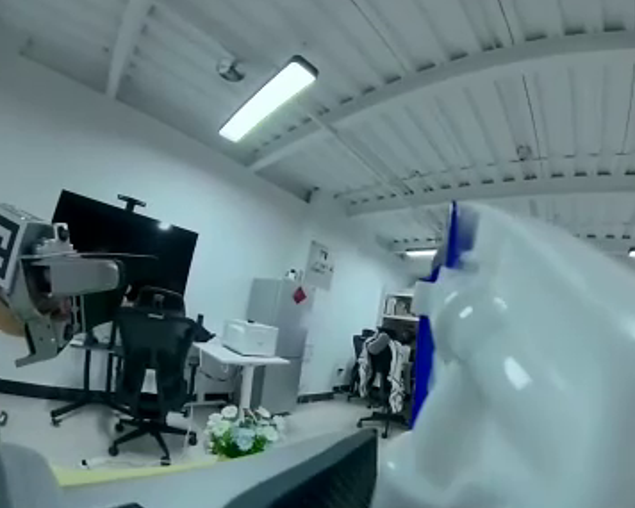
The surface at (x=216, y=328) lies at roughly 286.4 centimetres from the camera.
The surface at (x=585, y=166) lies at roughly 154.5 centimetres from the camera.
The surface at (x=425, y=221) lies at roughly 343.9 centimetres from the camera.
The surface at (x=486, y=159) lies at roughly 209.6 centimetres from the camera.
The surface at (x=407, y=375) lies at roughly 239.9 centimetres from the camera.
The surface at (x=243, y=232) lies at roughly 312.4 centimetres from the camera.
